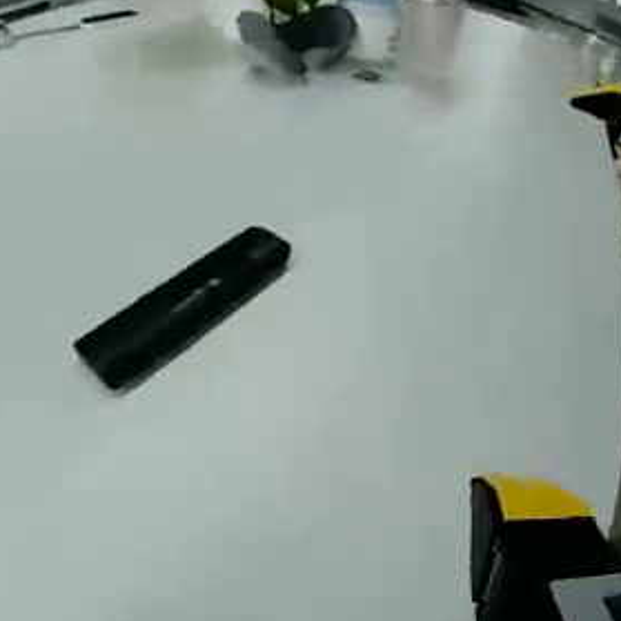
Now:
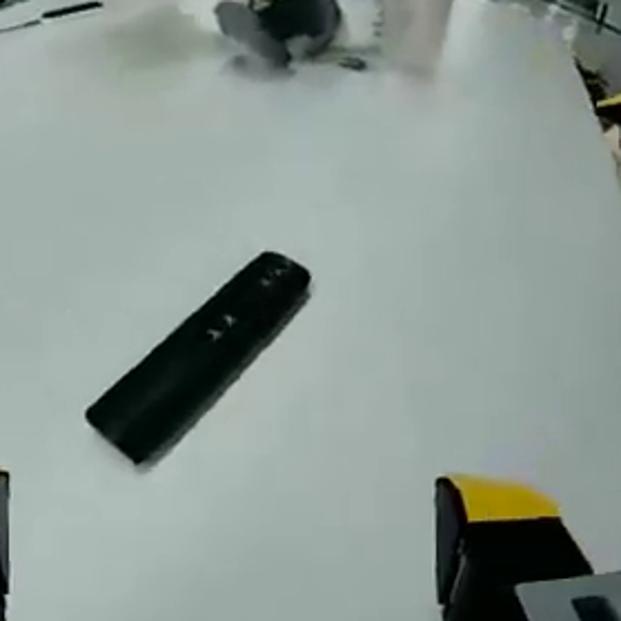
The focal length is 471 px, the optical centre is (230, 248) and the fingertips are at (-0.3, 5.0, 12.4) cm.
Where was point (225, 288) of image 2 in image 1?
[213, 253]
